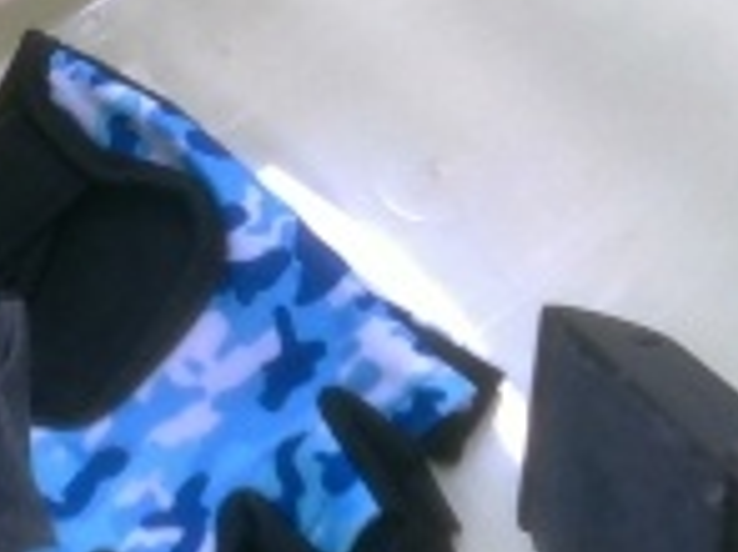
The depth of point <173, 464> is 19 centimetres.
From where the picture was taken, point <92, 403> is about 19 centimetres away.
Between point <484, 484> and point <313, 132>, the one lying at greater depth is point <313, 132>.
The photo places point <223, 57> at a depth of 25 centimetres.
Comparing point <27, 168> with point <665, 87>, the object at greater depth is point <665, 87>.
